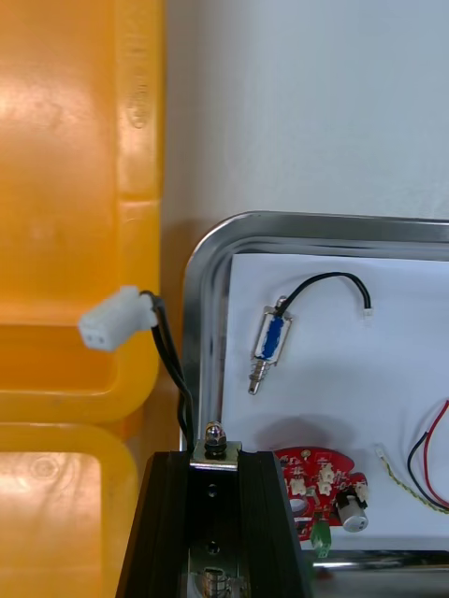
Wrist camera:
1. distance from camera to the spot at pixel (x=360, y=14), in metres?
Around 0.186m.
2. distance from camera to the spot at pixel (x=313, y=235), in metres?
Around 0.178m.
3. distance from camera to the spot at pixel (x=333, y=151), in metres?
Around 0.199m.
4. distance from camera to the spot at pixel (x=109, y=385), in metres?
Around 0.152m.
